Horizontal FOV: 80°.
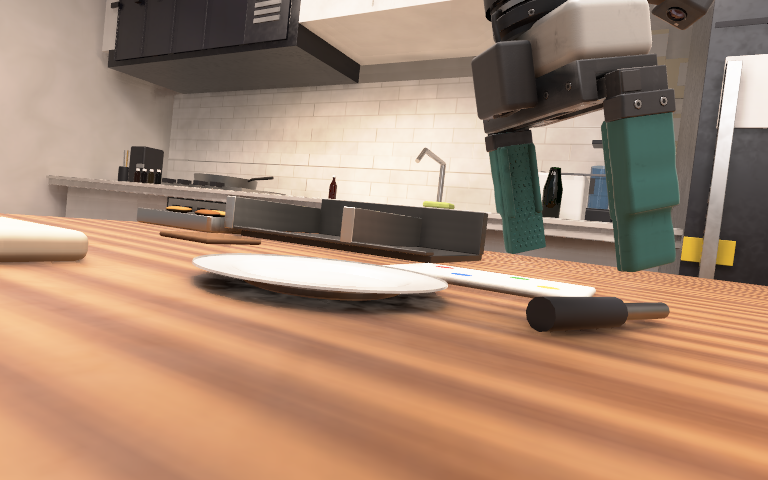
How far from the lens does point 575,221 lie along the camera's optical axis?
1746mm

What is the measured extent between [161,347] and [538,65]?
22.2cm

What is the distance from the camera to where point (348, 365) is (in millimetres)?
160

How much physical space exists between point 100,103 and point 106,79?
219mm

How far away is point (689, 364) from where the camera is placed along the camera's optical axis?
0.218 m

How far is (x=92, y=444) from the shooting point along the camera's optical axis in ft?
0.302

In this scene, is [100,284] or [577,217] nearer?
[100,284]

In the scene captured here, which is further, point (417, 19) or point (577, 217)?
point (417, 19)

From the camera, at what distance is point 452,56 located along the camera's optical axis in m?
3.100

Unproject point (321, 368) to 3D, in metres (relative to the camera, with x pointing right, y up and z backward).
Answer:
(-0.021, -0.043, -0.154)

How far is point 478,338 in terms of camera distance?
224mm

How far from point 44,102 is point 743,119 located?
4.422 meters

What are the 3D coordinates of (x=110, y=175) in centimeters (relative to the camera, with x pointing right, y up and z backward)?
(-244.9, 57.8, -410.7)

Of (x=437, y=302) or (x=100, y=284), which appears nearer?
(x=100, y=284)

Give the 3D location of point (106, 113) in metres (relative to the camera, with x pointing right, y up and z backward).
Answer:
(-2.431, 1.108, -4.017)

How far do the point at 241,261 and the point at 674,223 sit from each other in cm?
213.4

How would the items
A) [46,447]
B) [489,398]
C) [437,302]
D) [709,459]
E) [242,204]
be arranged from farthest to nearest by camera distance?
[242,204] > [437,302] > [489,398] > [709,459] > [46,447]

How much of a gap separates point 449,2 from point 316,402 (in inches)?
102.75

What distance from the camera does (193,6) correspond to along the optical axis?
3.264m

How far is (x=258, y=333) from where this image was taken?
0.189 meters

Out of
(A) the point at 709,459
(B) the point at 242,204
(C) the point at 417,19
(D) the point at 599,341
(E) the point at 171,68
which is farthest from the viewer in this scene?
(E) the point at 171,68

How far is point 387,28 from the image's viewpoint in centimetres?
277.1

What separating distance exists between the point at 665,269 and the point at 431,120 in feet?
5.639
